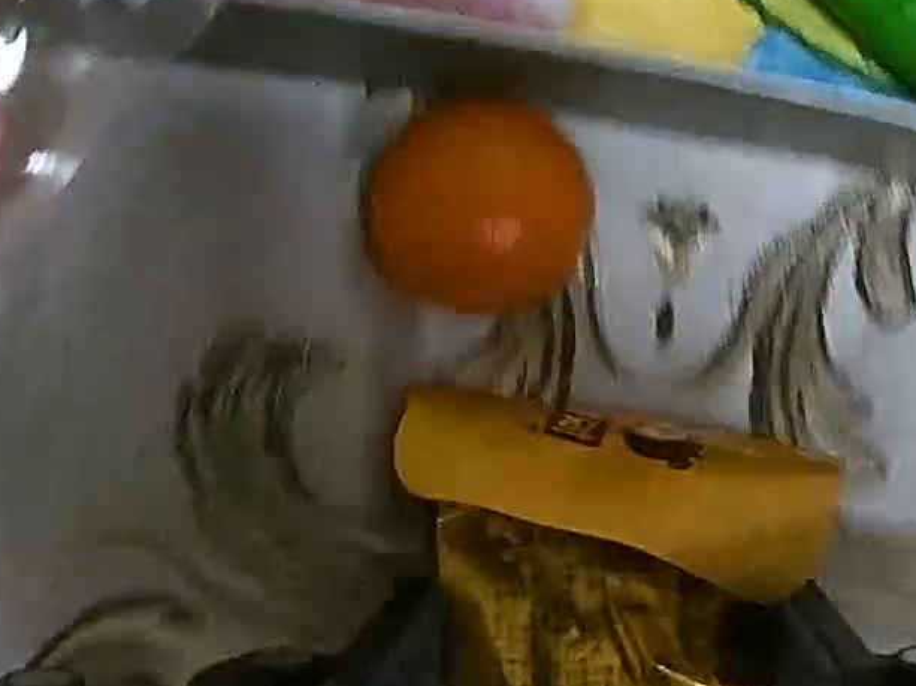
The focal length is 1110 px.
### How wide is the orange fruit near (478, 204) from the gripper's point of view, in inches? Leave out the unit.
1.4

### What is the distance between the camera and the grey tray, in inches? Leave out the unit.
6.0

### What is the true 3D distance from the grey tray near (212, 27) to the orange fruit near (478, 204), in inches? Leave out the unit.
1.9

